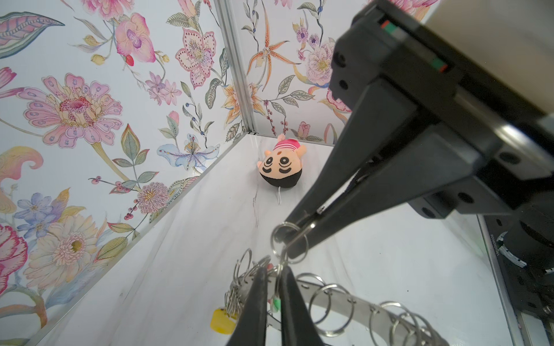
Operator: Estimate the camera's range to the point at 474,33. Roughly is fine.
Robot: 7 cm
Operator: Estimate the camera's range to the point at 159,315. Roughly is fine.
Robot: 36 cm
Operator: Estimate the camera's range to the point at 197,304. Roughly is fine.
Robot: 37 cm
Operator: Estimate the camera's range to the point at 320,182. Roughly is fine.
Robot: 8 cm
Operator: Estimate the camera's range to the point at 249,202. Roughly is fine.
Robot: 53 cm
